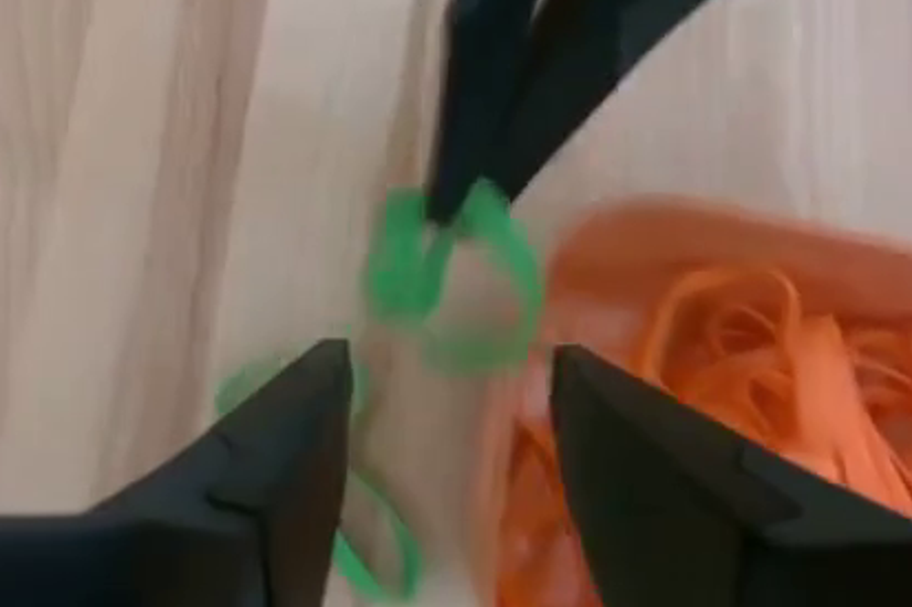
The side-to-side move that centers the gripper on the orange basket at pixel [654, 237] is 1.8 inches to the right.
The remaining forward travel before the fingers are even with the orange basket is 1.9 inches.
